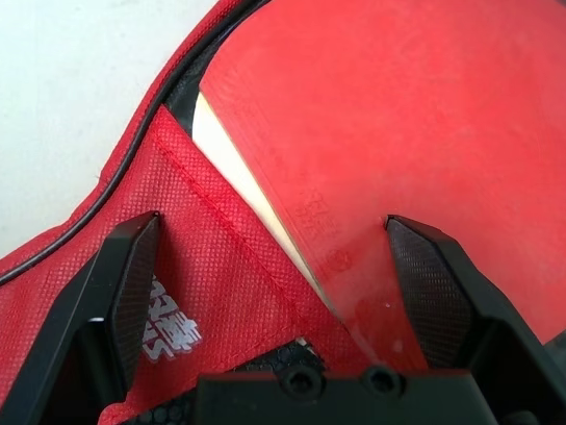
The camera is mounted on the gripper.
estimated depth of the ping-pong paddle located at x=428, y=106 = 5 in.
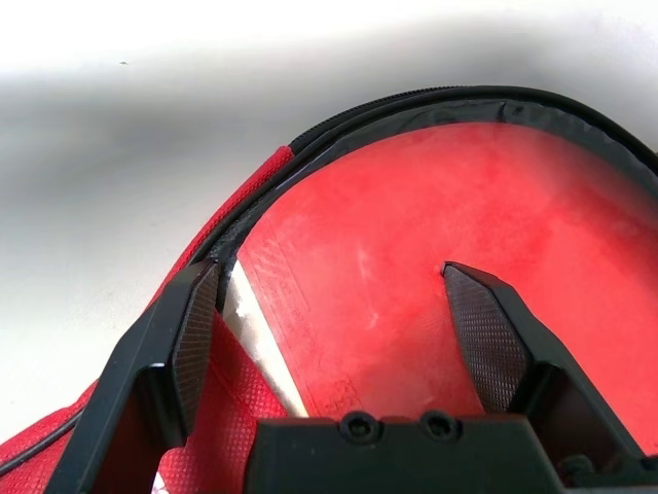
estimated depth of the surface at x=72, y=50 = 6 in.
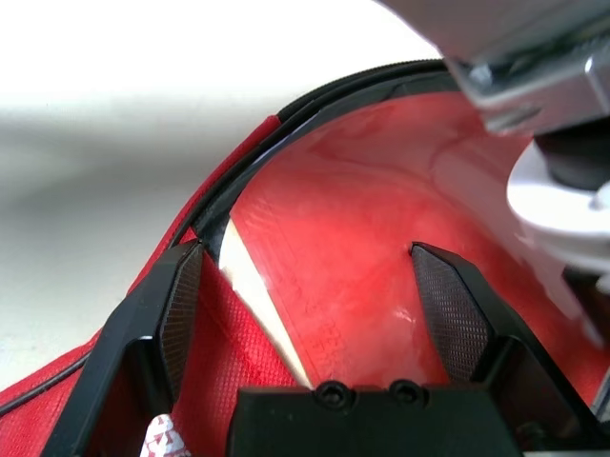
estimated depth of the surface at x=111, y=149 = 5 in.
